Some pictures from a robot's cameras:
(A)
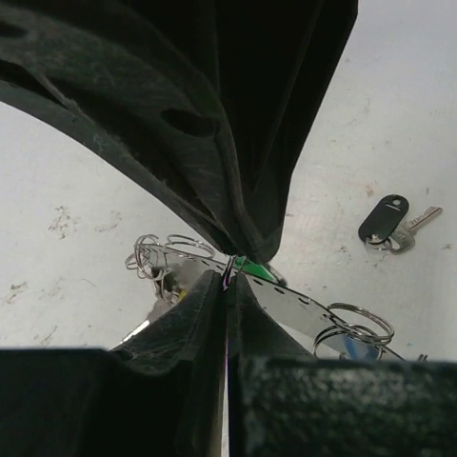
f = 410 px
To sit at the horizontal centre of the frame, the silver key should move left.
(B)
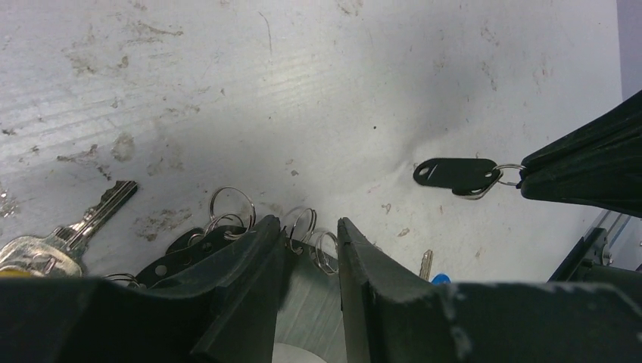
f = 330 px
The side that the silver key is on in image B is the left.
